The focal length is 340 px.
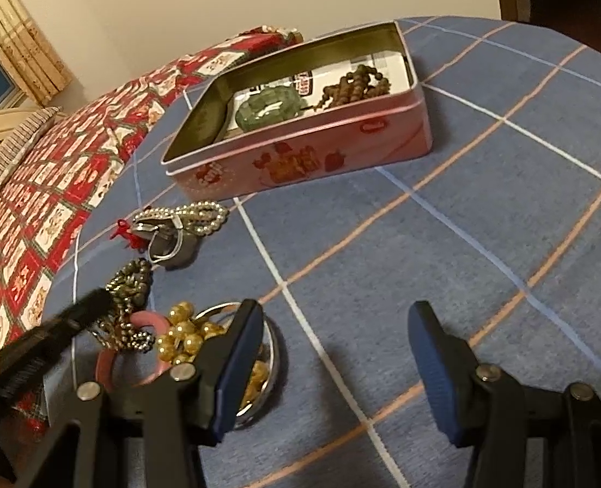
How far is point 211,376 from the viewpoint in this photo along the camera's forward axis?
7.8cm

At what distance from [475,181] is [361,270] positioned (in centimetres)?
8.4

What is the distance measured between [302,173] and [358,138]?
0.048 metres

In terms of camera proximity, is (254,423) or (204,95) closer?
(254,423)

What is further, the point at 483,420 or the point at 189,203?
the point at 189,203

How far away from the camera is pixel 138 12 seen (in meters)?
1.464

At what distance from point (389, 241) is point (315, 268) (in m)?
0.043

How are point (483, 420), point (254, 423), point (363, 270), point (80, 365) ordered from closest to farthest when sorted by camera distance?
point (483, 420) < point (254, 423) < point (363, 270) < point (80, 365)

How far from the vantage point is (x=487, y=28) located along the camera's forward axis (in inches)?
9.87

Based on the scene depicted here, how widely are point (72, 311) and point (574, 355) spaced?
0.887ft

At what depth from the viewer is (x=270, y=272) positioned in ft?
0.639

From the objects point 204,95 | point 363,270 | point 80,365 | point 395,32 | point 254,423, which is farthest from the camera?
point 204,95

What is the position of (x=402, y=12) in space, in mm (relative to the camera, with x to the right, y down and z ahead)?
(403, -954, 1090)

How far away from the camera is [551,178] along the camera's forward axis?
14.7 cm

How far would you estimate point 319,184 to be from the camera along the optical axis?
22.2cm

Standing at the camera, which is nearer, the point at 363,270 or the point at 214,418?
the point at 214,418

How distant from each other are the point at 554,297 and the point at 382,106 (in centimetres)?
13.7

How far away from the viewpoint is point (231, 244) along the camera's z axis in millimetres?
223

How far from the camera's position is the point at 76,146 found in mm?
675

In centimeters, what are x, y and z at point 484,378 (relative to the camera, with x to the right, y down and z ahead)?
(4.5, 3.5, 7.0)

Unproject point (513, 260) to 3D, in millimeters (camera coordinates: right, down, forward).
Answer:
(100, 9, 135)

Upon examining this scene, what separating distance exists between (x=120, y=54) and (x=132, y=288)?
236.9 centimetres

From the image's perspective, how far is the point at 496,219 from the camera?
152 mm
